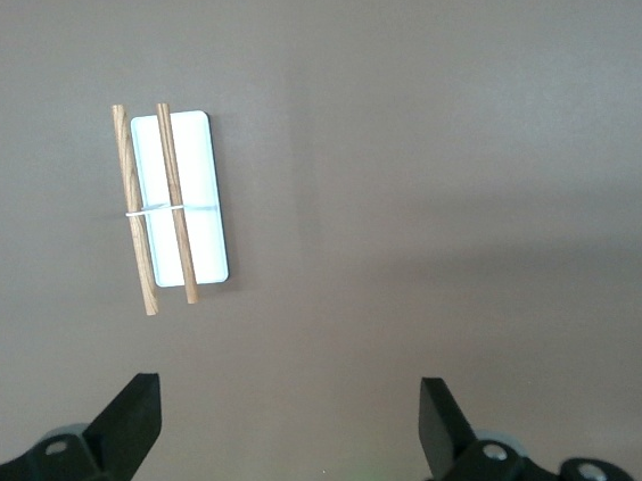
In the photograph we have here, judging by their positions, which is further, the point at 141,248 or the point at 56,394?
the point at 56,394

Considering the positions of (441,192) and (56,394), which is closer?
(441,192)

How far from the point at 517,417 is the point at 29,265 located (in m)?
0.772

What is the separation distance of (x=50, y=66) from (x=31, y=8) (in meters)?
0.076

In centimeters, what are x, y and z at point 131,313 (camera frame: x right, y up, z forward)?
(-28.3, -10.9, 65.7)

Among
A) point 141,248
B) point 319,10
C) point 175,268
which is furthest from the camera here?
point 175,268

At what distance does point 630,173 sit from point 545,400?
356 mm

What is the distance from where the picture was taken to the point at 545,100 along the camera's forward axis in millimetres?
594

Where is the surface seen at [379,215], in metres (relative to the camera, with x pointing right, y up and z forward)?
(0.083, 0.035, 0.625)

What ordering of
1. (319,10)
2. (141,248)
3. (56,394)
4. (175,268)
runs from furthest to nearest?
(56,394)
(175,268)
(319,10)
(141,248)

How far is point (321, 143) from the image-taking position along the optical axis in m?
0.608

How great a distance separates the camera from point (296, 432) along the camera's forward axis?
0.689m

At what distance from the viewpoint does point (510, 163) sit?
2.000ft

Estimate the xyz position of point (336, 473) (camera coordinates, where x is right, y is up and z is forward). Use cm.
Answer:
(2.4, -37.1, 70.2)

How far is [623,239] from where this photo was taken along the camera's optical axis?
2.058 feet

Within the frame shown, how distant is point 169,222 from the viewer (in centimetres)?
62.6

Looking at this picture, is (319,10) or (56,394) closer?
(319,10)

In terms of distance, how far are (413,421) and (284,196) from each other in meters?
0.399

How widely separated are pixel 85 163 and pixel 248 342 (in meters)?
0.348

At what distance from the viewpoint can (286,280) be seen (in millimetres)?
644

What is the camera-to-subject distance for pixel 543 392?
2.204 feet

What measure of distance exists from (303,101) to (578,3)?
382mm

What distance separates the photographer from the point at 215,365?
2.198 ft
